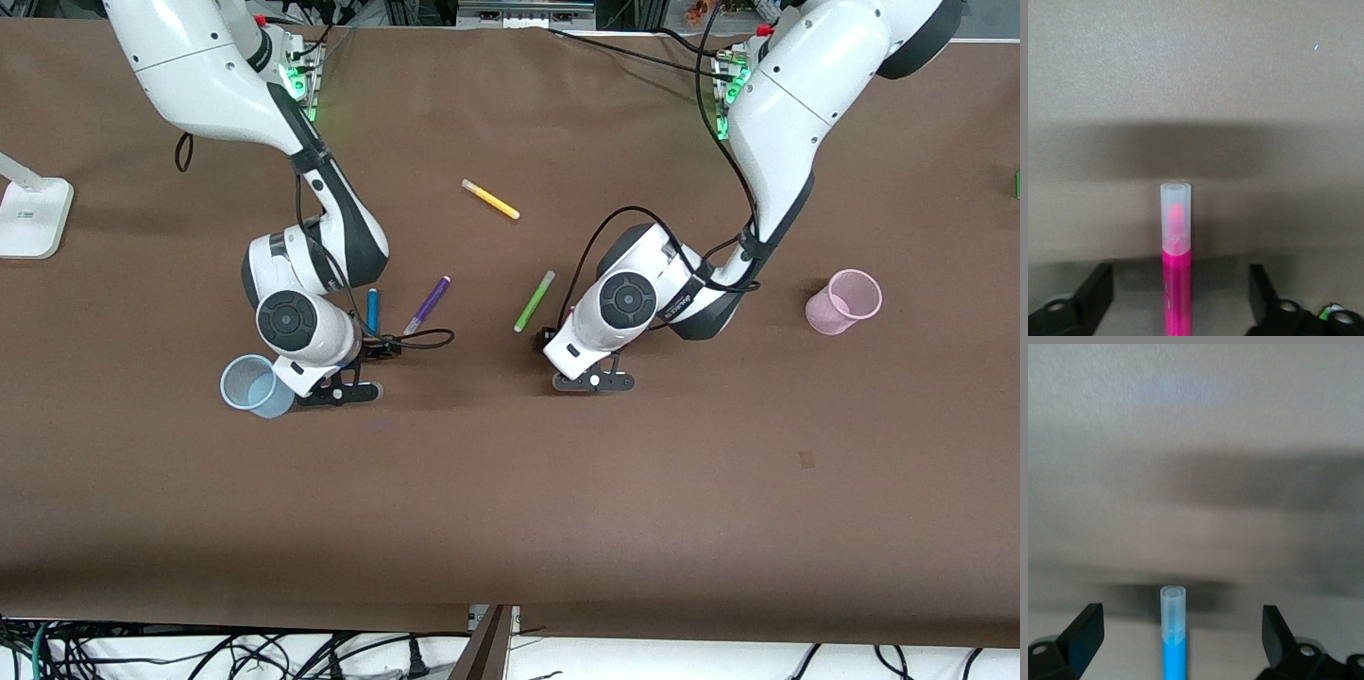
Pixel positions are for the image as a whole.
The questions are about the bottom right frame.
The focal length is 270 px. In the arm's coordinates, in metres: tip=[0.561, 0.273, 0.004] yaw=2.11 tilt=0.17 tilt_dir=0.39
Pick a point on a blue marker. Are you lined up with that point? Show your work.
Blue marker: at (1173, 641)
Spot straight below the gripper: (1186, 606)
Gap right in the image ≈ -0.009 m
Gap up in the image ≈ -0.024 m
Image right, in the arm's axes = (cos(yaw), sin(yaw)) = (cos(2.11), sin(2.11)) = (-0.513, 0.858)
Image up, in the arm's axes = (-sin(yaw), cos(yaw)) = (-0.858, -0.513)
Move = gap right × image right + gap up × image up = -0.009 × (-0.513, 0.858) + (-0.024) × (-0.858, -0.513) = (0.025, 0.005) m
New position = tip + move = (0.561, 0.273) + (0.025, 0.005) = (0.586, 0.278) m
Distance to move = √(0.025² + 0.005²) = 0.025 m
Lined up (within 0.02 m)? 0.025 ≥ 0.02, so no
